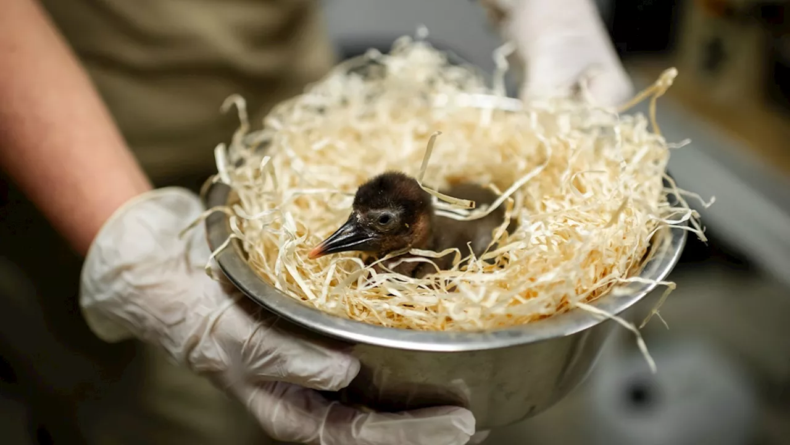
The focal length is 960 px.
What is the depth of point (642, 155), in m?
0.479
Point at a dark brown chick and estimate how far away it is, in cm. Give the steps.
Location: (411, 224)
Edge pixels: (310, 253), (513, 222)
Span in pixels = √((513 − 310)² + (253 − 222)²) = 205 px
Real span ≈ 9.8 cm
Depth = focal length × real span / span in pixels = 960 × 9.8 / 205 = 45.9 cm
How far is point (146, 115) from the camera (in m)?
0.640
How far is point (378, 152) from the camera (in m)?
0.555
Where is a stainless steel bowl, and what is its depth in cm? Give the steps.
Location: (457, 358)
Edge pixels: (223, 271), (595, 358)
Span in pixels = √((595 − 223)² + (358 − 271)²) = 382 px
Real span ≈ 15.8 cm
Depth = focal length × real span / span in pixels = 960 × 15.8 / 382 = 39.7 cm
